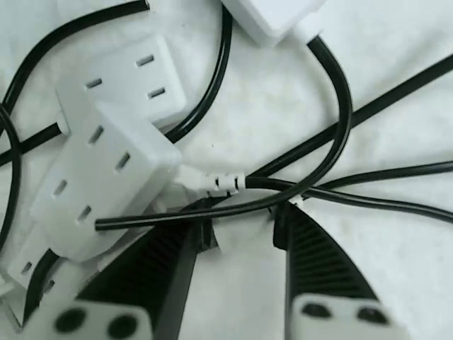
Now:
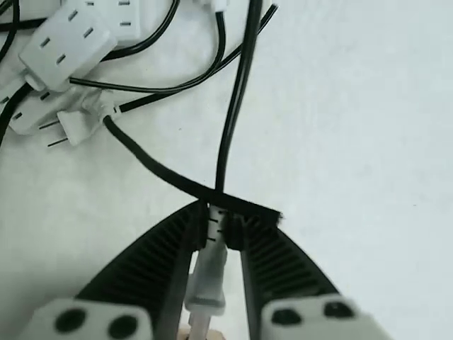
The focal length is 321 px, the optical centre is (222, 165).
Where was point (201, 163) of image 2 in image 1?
hidden
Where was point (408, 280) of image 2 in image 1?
out of view
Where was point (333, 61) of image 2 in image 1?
out of view
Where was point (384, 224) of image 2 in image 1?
out of view
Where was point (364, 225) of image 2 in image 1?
out of view
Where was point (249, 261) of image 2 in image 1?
on the gripper
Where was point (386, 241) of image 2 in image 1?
out of view
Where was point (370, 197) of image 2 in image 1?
out of view
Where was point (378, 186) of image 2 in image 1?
out of view
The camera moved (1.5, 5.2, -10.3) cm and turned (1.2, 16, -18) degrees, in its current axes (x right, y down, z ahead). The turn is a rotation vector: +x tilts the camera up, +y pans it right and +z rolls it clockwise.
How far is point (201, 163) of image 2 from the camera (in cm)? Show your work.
In image 1: hidden, so can't triangulate
Depth ≈ 23.3 cm
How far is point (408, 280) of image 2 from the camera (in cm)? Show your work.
In image 1: out of view, so can't triangulate
Depth ≈ 25.4 cm
